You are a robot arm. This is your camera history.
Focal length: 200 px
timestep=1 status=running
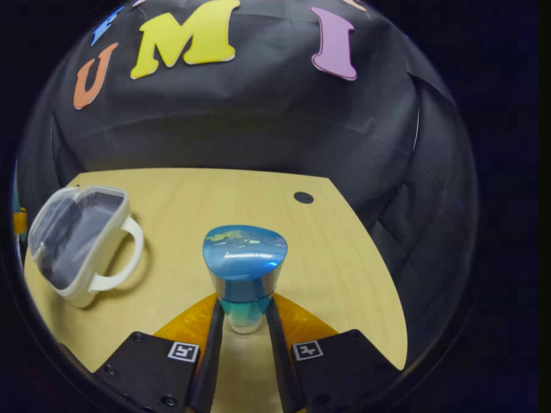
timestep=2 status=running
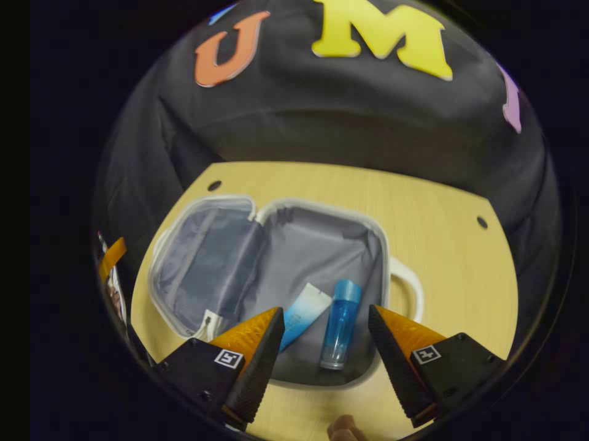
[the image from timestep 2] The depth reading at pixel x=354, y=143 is 564 millimeters.
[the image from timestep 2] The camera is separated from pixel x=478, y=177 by 464 millimeters.
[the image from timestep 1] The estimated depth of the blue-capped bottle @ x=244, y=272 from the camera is 81 millimeters.
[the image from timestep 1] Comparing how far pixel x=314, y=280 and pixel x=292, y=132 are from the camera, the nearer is pixel x=314, y=280.
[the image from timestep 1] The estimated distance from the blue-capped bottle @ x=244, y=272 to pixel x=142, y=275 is 276 millimeters.
